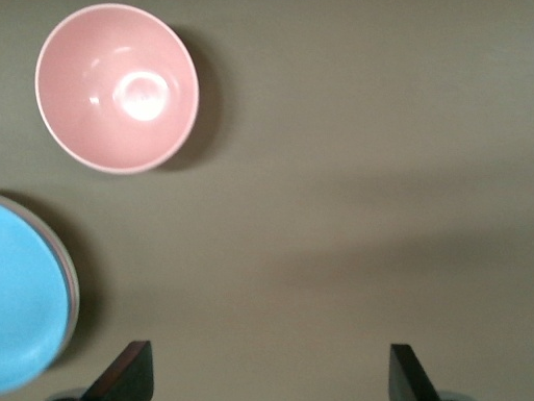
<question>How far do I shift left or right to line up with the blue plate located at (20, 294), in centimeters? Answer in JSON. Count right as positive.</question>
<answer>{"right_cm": -26.7}</answer>
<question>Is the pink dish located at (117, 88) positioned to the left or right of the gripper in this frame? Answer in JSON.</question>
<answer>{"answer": "left"}</answer>
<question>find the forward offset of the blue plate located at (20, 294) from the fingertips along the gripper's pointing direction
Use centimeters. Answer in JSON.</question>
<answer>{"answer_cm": 23.1}</answer>
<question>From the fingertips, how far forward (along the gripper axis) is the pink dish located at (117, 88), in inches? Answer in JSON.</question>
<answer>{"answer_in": 9.0}</answer>
